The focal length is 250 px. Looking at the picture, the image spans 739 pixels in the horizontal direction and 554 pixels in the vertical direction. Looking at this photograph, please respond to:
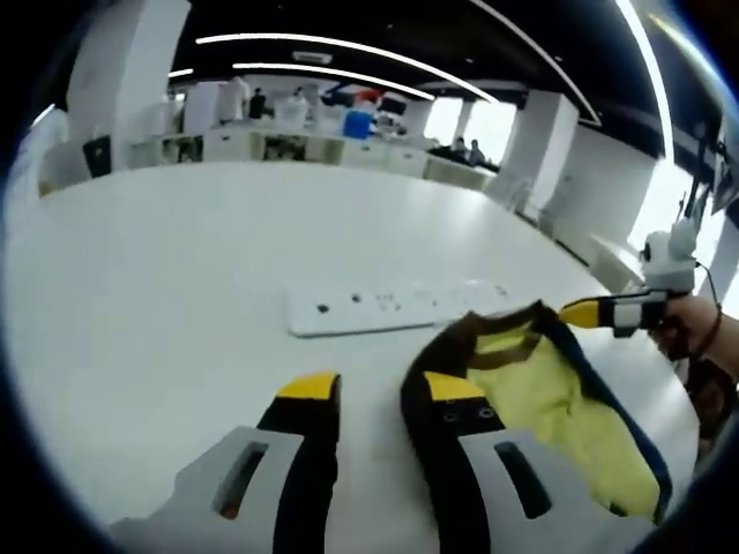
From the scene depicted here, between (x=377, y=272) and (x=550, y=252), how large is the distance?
1.732 feet

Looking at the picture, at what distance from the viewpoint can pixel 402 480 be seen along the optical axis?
101 mm

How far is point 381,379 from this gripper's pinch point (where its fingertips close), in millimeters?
44

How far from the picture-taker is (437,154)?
225.7cm

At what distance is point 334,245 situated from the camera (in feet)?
0.973

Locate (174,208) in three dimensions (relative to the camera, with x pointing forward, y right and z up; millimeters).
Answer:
(287, -331, 103)

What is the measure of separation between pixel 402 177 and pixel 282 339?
0.703 metres

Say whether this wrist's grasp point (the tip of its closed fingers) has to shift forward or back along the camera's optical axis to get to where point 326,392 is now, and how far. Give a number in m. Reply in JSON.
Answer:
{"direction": "back", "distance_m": 0.034}

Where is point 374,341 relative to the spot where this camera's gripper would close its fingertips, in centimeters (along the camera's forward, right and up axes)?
(6.5, 0.0, -0.4)

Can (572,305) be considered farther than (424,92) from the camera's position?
No

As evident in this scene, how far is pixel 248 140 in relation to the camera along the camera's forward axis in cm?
149.0

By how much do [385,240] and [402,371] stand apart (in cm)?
20.4

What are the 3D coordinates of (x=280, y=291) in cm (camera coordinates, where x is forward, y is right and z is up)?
(20.8, -8.8, -1.8)

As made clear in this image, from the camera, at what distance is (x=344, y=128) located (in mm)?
1851

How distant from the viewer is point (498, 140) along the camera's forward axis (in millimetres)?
4125

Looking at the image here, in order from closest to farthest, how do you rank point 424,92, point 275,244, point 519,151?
1. point 275,244
2. point 519,151
3. point 424,92

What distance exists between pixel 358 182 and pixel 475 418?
56.5cm

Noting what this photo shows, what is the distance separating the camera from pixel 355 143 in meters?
1.788

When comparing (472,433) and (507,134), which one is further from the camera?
(507,134)

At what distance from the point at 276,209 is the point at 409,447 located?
351 mm

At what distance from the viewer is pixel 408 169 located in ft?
6.850

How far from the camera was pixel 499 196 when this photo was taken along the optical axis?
211.7 centimetres

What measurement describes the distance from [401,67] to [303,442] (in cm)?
632.8

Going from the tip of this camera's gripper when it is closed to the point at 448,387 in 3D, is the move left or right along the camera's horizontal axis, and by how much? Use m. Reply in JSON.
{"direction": "right", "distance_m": 0.034}

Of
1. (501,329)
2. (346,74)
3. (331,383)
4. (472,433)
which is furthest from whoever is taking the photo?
(346,74)

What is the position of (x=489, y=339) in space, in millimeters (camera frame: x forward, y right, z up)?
(200, 100, -62)

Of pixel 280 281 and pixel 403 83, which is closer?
pixel 280 281
